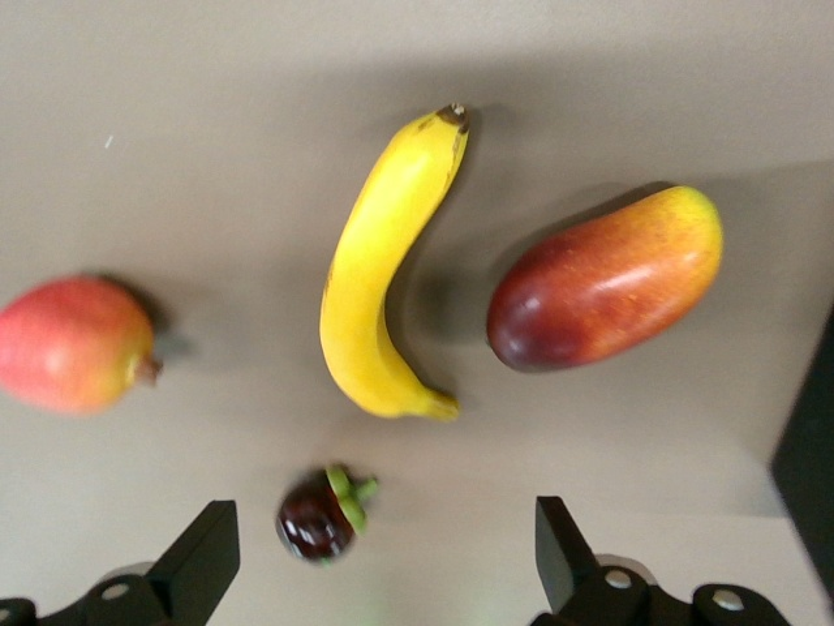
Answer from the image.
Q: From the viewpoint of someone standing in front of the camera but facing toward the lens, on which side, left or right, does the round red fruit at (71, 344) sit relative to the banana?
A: right
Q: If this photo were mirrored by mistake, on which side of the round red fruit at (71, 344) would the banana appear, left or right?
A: left
